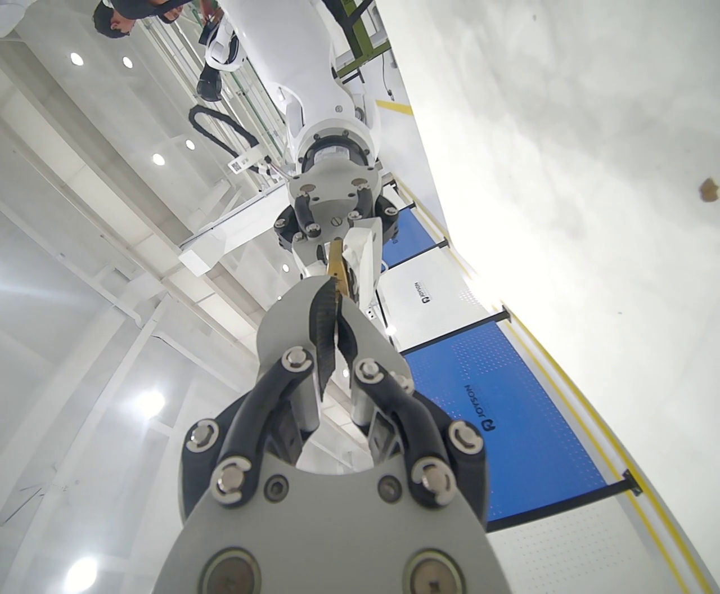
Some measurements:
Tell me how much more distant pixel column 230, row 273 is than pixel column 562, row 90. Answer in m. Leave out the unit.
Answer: 4.80
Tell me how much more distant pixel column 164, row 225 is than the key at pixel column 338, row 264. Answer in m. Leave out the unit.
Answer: 4.05
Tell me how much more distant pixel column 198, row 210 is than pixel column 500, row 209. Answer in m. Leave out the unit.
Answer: 4.44
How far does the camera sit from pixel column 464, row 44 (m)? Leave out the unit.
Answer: 0.28
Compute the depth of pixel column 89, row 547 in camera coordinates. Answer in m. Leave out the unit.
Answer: 2.10
